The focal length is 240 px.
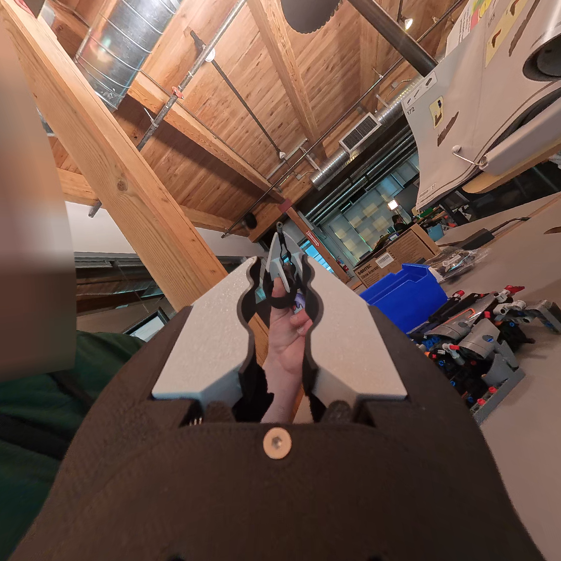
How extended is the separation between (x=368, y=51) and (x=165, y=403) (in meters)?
4.96

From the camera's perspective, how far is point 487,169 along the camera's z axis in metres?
0.24

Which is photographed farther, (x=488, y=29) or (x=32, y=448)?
(x=488, y=29)

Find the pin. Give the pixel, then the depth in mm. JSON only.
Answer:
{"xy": [279, 225], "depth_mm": 300}

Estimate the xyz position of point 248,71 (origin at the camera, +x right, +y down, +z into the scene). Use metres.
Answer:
(-0.375, -2.475, 2.786)

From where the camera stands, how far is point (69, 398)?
0.897ft

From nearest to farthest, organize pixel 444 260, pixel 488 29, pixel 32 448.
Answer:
pixel 32 448 < pixel 488 29 < pixel 444 260

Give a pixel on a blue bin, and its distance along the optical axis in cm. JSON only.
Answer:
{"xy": [401, 291], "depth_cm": 37.4}

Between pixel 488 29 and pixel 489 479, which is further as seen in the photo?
pixel 488 29

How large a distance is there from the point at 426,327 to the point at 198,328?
0.943ft

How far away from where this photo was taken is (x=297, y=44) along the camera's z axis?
9.482ft

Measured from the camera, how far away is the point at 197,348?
75 millimetres

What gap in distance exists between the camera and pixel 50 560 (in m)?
0.04

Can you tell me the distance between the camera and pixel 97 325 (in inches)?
114.06

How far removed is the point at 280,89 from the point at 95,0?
7.206ft

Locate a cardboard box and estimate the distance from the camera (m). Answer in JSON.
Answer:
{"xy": [394, 258], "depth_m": 0.915}

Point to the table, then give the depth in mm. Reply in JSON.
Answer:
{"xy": [516, 273], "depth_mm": 388}

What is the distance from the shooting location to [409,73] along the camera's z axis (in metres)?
4.57

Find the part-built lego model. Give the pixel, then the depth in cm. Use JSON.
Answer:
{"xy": [473, 337], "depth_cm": 23.4}

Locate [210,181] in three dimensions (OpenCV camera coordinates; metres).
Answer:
(-1.168, -1.644, 3.911)

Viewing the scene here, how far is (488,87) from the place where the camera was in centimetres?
25.6

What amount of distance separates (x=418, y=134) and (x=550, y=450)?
433 mm
